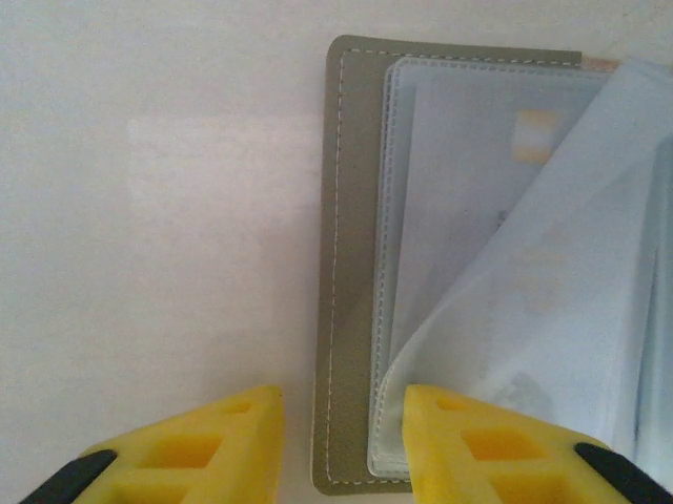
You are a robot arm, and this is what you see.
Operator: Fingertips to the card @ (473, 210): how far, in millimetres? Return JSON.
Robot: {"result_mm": 54}
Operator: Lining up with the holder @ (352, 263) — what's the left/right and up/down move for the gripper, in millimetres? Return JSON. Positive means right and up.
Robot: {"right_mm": 2, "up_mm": 27}
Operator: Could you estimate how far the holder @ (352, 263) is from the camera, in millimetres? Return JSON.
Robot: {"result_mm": 97}
